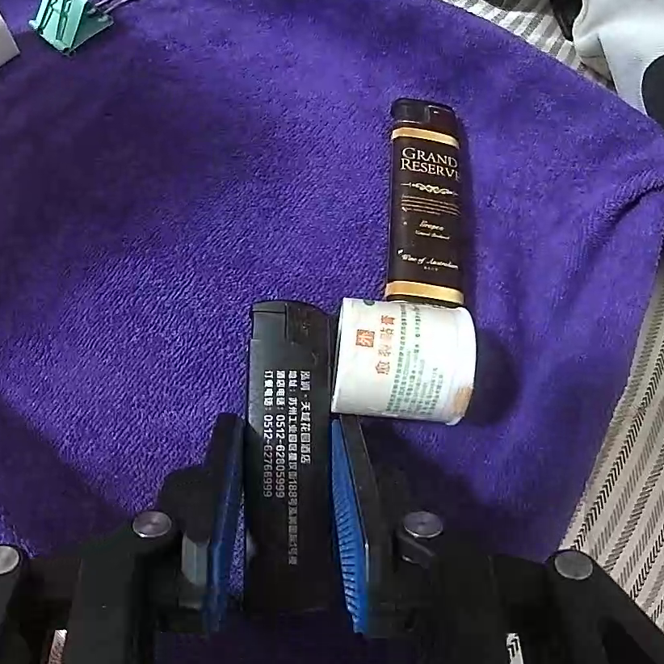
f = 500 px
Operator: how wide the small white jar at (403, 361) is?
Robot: roughly 3.2 cm
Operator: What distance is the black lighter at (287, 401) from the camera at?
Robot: Approximately 11.9 cm.
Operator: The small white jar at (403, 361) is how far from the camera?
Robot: Roughly 10.7 cm from the viewpoint.
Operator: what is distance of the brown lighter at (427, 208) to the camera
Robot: Roughly 14.1 cm from the viewpoint.
